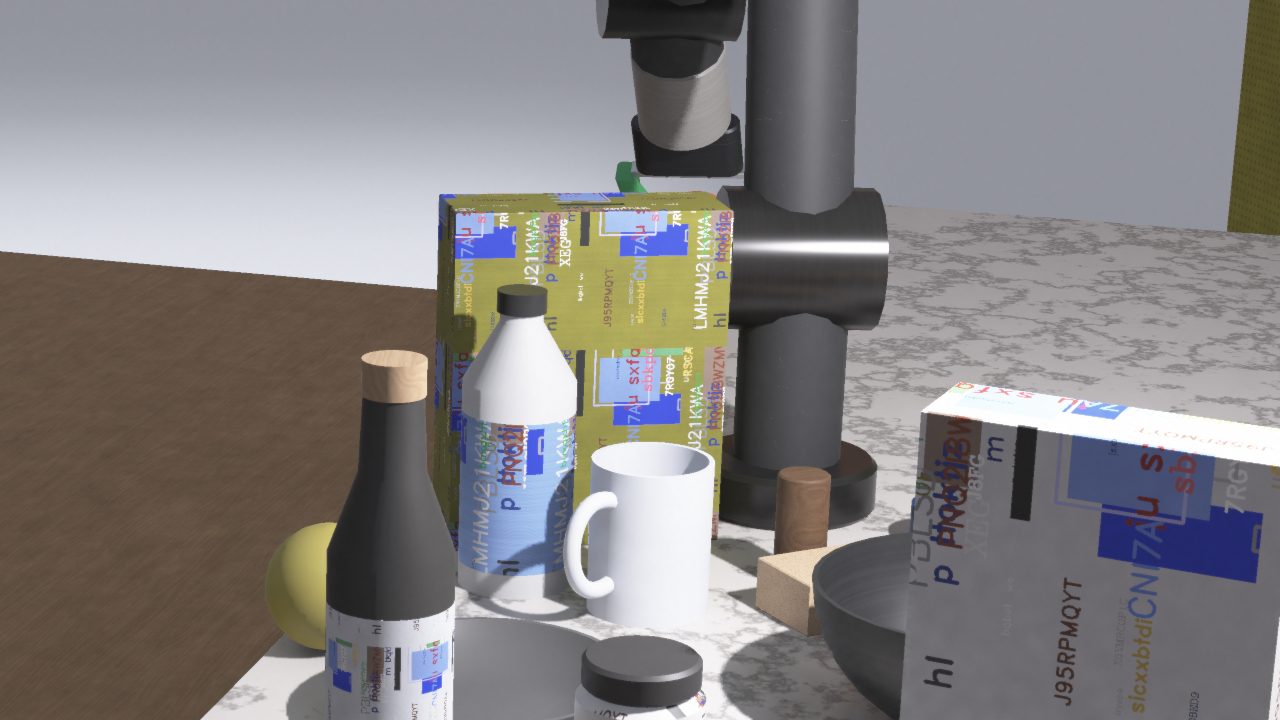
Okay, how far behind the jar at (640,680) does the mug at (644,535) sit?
0.35 meters.
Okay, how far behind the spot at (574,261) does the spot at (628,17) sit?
0.30 meters.
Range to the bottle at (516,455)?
1.54 meters.
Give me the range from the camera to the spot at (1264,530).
1.10 meters.
